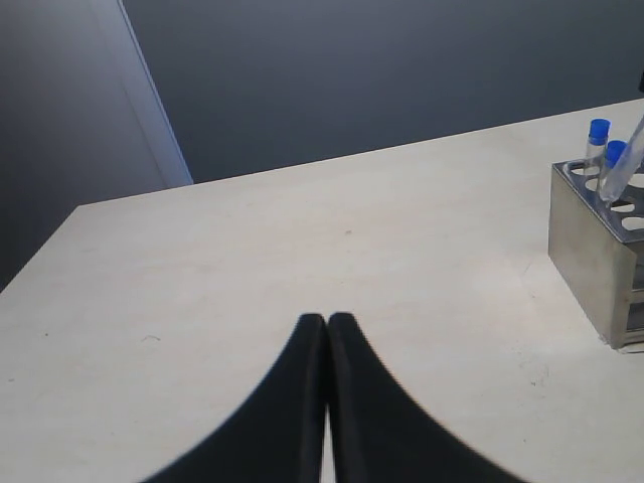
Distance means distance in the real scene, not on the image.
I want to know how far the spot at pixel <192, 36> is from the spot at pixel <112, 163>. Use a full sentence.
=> The spot at pixel <192, 36> and the spot at pixel <112, 163> sit about 28.7 centimeters from each other.
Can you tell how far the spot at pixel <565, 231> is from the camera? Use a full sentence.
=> From the viewpoint of this photo, the spot at pixel <565, 231> is 37.9 centimeters away.
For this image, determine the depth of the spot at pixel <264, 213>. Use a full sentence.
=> Relative to the camera, the spot at pixel <264, 213> sits at a depth of 59.9 centimeters.
